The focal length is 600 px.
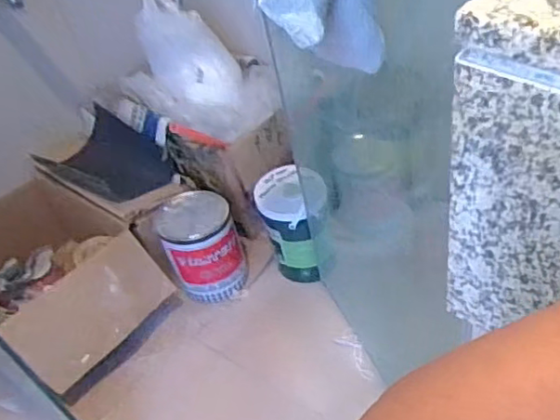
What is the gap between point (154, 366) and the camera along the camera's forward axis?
52.76 inches

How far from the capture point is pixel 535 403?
17.4 centimetres

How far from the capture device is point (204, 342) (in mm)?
1342

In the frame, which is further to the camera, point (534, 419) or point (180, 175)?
point (180, 175)

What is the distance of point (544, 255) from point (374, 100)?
1040 mm

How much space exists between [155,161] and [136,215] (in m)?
0.17

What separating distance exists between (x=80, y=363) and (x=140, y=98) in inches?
22.91

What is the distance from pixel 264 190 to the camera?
1.36 m

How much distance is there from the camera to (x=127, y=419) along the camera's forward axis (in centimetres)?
127.6

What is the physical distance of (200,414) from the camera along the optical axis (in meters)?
1.27

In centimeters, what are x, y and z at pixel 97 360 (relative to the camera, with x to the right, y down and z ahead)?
(-36.9, 32.0, 130.4)

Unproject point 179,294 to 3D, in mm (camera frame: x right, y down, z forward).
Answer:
(-215, 198, 1403)

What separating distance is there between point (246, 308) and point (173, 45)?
1.935ft

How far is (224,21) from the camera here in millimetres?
1446

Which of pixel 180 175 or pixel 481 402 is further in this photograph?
pixel 180 175

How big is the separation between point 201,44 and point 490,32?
3.832 ft

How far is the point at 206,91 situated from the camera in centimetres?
144.1

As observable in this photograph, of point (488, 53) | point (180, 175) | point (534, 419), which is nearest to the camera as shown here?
point (534, 419)

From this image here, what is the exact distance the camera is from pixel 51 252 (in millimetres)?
1536

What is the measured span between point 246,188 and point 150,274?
0.29m

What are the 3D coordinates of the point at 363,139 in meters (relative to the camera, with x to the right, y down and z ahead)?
(0.199, -0.153, 1.397)

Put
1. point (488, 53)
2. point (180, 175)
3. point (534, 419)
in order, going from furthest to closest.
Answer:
point (180, 175), point (488, 53), point (534, 419)
